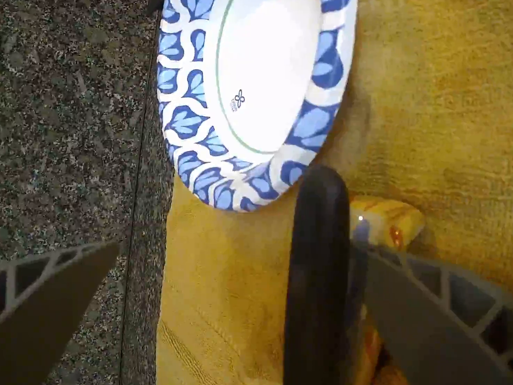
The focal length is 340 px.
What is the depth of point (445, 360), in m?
0.062
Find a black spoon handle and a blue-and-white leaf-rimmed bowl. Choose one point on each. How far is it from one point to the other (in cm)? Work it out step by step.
Black spoon handle: pixel (319, 246), depth ≈ 9.8 cm
Blue-and-white leaf-rimmed bowl: pixel (257, 20), depth ≈ 22.0 cm
Gap across the image ≈ 11.6 cm
Depth gap = 22.0 − 9.8 = 12.2 cm
Distance = √(gap across the image² + depth gap²) = √(11.6² + 12.2²) = 16.8 cm
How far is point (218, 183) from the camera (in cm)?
18.9
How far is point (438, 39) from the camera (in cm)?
11.7
